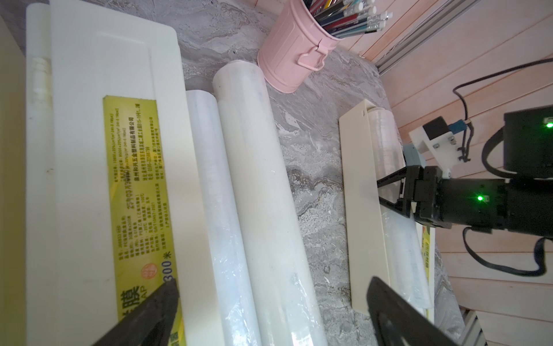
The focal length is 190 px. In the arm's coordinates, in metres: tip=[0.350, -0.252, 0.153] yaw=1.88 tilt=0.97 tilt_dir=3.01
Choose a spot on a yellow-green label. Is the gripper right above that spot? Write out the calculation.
Yellow-green label: pixel (139, 202)
Spot straight below the gripper: (217, 274)
Error right in the image ≈ -0.065 m
Error up in the image ≈ 0.043 m
Image right, in the arm's axes = (cos(yaw), sin(yaw)) = (cos(1.88), sin(1.88)) = (-0.304, 0.953)
Image up, in the arm's axes = (-sin(yaw), cos(yaw)) = (-0.953, -0.304)
Move = error right · image right + error up · image up = -0.065 · (-0.304, 0.953) + 0.043 · (-0.953, -0.304) = (-0.021, -0.075) m
Target = tip + move = (0.350, -0.252) + (-0.021, -0.075) = (0.329, -0.327) m
Length of the move = √((-0.021)² + (-0.075)²) = 0.078 m
Lined up (within 0.02 m)? 0.078 ≥ 0.02, so no
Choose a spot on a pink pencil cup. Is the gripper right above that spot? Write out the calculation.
Pink pencil cup: pixel (298, 45)
Spot straight below the gripper: (217, 274)
Error right in the image ≈ 0.076 m
Error up in the image ≈ 0.271 m
Image right, in the arm's axes = (cos(yaw), sin(yaw)) = (cos(1.88), sin(1.88)) = (-0.304, 0.953)
Image up, in the arm's axes = (-sin(yaw), cos(yaw)) = (-0.953, -0.304)
Move = error right · image right + error up · image up = 0.076 · (-0.304, 0.953) + 0.271 · (-0.953, -0.304) = (-0.281, -0.010) m
Target = tip + move = (0.350, -0.252) + (-0.281, -0.010) = (0.069, -0.262) m
Length of the move = √((-0.281)² + (-0.010)²) = 0.281 m
Lined up (within 0.02 m)? 0.281 ≥ 0.02, so no
